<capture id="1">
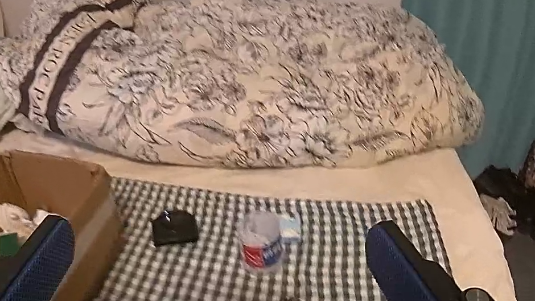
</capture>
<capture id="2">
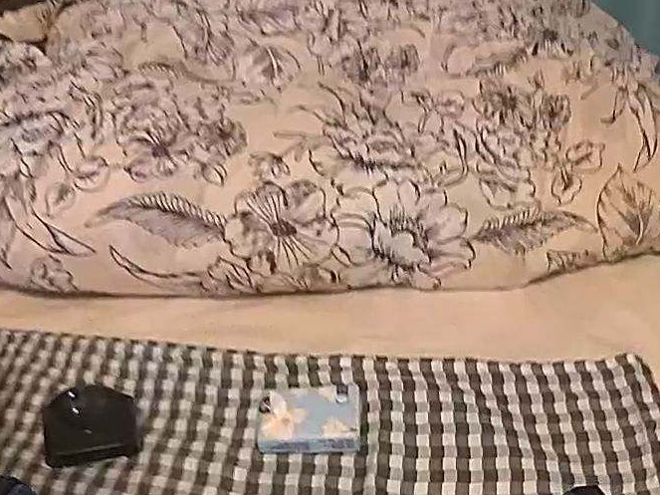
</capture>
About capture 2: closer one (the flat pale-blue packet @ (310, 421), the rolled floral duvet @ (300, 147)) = flat pale-blue packet
